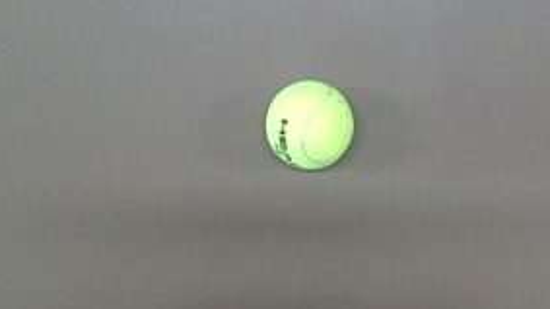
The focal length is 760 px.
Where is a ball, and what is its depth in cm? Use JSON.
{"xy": [309, 127], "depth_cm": 54.4}
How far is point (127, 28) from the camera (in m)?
0.58
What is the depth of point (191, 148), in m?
0.60
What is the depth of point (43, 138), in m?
0.60
